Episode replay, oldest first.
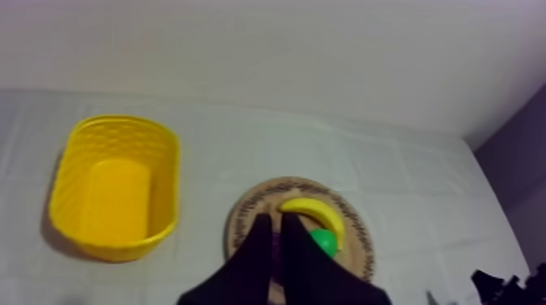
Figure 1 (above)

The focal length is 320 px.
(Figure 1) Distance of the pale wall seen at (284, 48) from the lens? Around 67.1 centimetres
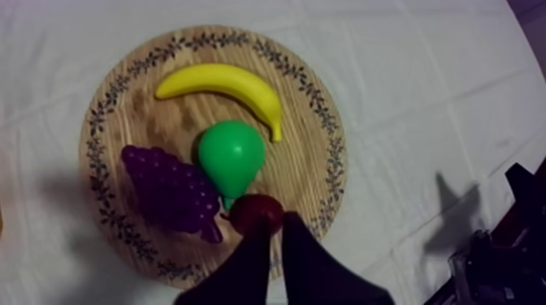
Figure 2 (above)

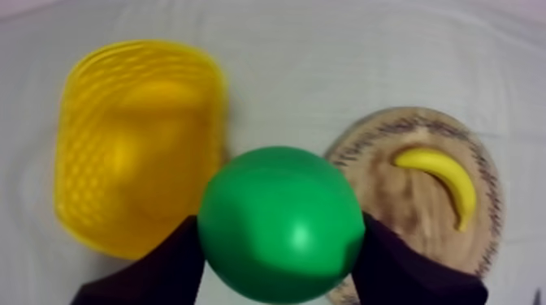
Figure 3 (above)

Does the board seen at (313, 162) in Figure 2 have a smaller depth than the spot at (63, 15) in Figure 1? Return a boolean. True
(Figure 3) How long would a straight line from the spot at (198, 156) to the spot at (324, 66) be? Around 21.3 centimetres
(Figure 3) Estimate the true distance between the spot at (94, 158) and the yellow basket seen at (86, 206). Around 6.5 centimetres
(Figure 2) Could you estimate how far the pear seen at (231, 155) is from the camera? Around 31.4 centimetres
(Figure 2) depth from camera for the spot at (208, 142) Around 31.7 centimetres
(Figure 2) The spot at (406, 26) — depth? Around 51.1 centimetres
